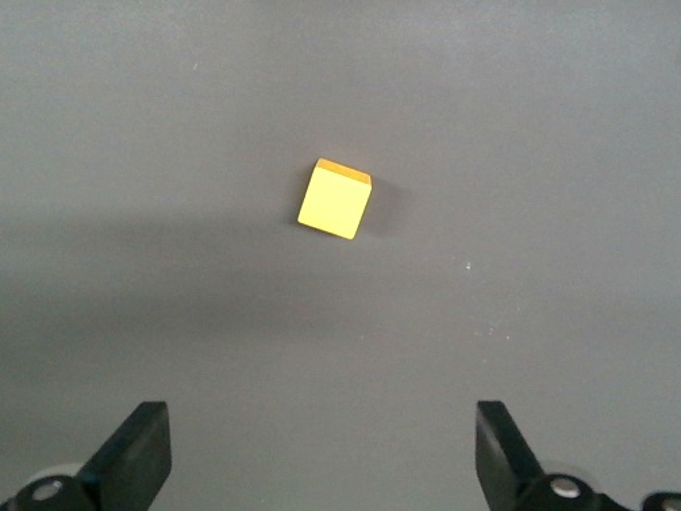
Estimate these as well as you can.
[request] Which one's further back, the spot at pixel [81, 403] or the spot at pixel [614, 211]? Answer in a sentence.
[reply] Of the spot at pixel [81, 403] and the spot at pixel [614, 211], the camera is farther from the spot at pixel [81, 403].
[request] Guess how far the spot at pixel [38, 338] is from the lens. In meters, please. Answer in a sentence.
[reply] The depth of the spot at pixel [38, 338] is 0.541 m.
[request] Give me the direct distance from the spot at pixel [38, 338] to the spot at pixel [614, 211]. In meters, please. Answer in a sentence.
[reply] In the real scene, the spot at pixel [38, 338] and the spot at pixel [614, 211] are separated by 0.586 m, point to point.
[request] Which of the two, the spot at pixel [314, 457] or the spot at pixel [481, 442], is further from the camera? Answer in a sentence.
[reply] Between the spot at pixel [314, 457] and the spot at pixel [481, 442], the more distant from the lens is the spot at pixel [314, 457].
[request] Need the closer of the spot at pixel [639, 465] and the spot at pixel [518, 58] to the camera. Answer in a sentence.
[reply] Of the two, the spot at pixel [639, 465] and the spot at pixel [518, 58], the one nearest the camera is the spot at pixel [518, 58].
